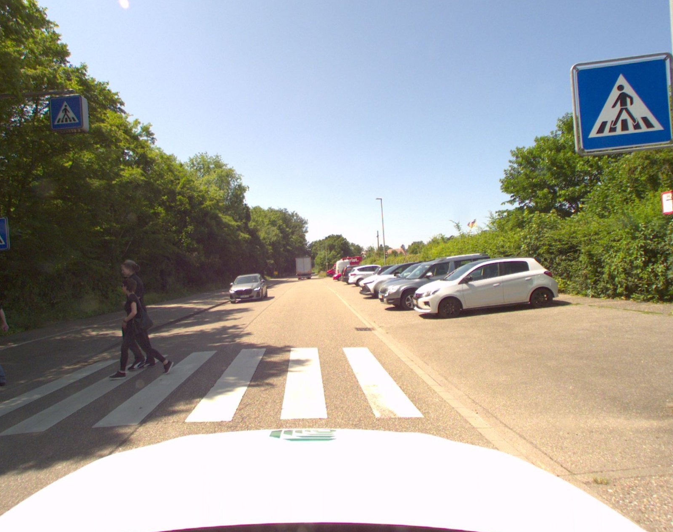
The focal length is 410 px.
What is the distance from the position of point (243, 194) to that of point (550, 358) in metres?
61.2

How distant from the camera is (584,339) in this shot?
24.6 feet

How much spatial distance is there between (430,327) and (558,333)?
273 centimetres

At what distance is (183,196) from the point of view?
1514 inches

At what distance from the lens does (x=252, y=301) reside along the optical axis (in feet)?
74.4

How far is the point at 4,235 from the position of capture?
362 inches

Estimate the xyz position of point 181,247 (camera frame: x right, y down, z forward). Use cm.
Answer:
(-1349, -153, 3420)

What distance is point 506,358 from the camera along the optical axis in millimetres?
6649

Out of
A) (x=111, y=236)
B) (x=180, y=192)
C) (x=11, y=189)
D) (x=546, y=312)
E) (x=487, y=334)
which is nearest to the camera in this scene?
(x=487, y=334)

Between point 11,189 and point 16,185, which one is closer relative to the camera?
point 11,189

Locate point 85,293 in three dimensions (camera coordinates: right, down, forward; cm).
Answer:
(-1131, 121, 1728)

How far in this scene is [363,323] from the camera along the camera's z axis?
11898mm

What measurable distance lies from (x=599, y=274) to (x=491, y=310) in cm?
316

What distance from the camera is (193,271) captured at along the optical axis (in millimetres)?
36362

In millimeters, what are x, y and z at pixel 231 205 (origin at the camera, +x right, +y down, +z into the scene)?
(-16316, -8977, 61151)

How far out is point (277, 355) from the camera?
746cm

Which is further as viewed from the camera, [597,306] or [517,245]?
[517,245]

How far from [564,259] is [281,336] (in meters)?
9.94

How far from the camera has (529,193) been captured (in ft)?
86.5

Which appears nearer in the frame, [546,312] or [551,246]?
[546,312]

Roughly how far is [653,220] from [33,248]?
757 inches

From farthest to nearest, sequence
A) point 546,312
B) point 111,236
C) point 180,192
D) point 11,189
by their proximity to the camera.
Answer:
point 180,192, point 111,236, point 11,189, point 546,312

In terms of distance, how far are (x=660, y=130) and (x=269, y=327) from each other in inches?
362
